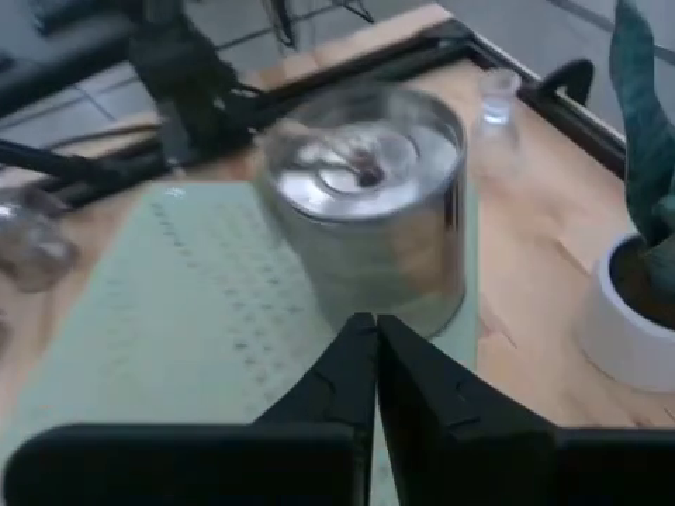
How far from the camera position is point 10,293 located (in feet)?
1.662

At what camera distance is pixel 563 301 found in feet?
1.270

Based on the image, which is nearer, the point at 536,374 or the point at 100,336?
the point at 100,336

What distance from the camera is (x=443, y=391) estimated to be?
2.69 inches

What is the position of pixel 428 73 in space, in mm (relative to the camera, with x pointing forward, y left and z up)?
(643, -128, 252)

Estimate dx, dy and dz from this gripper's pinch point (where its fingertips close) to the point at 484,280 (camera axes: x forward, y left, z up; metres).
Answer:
(0.306, -0.124, -0.006)

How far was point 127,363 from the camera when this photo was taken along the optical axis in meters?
0.246

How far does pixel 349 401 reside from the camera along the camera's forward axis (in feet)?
0.212

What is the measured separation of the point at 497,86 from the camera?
451 millimetres

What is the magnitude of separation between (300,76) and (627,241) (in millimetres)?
520

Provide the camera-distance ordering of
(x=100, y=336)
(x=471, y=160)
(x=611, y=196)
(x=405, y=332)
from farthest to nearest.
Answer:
(x=471, y=160)
(x=611, y=196)
(x=100, y=336)
(x=405, y=332)

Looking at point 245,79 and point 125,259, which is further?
point 245,79

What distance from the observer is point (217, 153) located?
58.7 cm

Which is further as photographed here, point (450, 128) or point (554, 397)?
point (554, 397)

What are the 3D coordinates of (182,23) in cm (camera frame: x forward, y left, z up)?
(50.6, 17.4, 25.7)

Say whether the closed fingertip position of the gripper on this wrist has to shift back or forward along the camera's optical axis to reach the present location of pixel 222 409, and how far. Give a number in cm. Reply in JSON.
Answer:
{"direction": "forward", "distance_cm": 11.1}

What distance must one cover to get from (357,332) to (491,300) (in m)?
0.335

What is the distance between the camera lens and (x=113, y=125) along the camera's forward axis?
703 mm

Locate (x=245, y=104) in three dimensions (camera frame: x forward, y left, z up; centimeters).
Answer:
(58.8, 11.9, 19.2)

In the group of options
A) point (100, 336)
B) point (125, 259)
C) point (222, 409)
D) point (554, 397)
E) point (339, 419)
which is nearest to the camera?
point (339, 419)

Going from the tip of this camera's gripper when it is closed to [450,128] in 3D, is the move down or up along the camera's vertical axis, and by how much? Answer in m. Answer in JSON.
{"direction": "up", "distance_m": 0.067}

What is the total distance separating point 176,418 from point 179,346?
0.040 metres

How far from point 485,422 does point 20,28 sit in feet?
3.839

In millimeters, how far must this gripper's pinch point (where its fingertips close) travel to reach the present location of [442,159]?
84

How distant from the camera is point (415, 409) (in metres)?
0.071

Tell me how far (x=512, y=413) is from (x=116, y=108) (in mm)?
825
